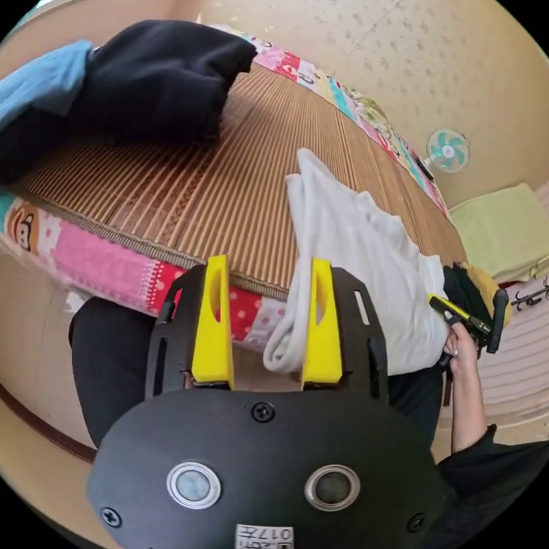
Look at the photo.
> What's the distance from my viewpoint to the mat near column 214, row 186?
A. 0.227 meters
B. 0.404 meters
A
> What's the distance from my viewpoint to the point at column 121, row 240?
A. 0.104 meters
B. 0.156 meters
B
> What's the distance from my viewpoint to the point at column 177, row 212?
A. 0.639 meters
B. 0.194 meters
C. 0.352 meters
B
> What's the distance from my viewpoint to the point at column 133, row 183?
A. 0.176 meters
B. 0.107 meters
A
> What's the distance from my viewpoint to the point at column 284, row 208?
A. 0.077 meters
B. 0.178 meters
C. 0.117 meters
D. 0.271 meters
D
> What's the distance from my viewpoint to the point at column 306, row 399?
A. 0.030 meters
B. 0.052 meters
B
